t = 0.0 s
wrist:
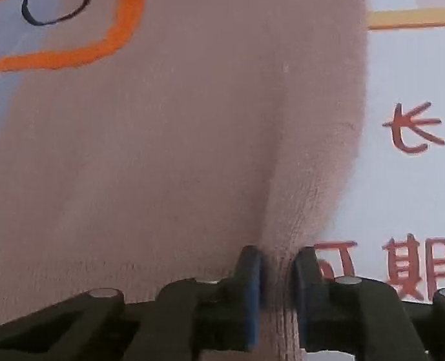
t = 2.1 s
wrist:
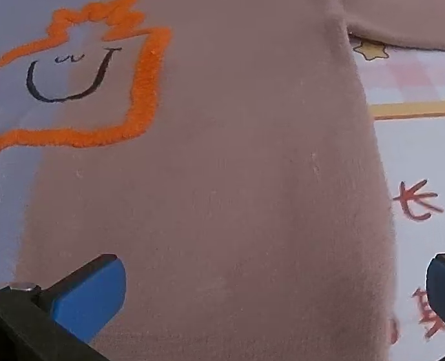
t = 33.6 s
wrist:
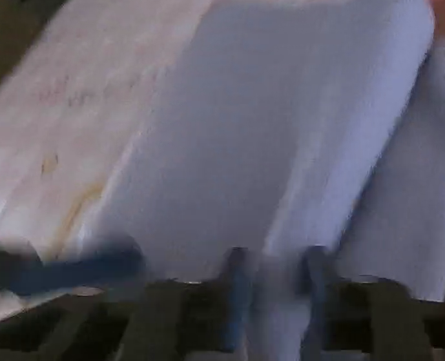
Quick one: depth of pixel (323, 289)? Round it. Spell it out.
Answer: four inches
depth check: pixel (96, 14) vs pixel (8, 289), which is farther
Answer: pixel (96, 14)
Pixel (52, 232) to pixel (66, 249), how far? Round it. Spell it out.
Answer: one inch
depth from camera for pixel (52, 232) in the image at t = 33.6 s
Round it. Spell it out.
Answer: thirteen inches
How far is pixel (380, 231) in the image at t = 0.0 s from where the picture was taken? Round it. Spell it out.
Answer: seven inches
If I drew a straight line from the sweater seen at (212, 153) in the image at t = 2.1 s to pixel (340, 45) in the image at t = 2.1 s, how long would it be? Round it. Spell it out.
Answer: five inches
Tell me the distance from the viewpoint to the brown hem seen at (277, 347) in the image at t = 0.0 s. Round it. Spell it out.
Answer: five inches
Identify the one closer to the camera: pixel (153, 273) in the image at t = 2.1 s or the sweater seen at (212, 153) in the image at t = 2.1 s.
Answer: pixel (153, 273) in the image at t = 2.1 s
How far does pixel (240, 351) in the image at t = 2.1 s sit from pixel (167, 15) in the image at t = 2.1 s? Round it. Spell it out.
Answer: ten inches
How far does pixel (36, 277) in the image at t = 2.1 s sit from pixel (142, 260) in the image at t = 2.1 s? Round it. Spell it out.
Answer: two inches
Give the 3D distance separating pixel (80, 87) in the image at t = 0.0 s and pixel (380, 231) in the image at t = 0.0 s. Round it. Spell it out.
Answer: six inches
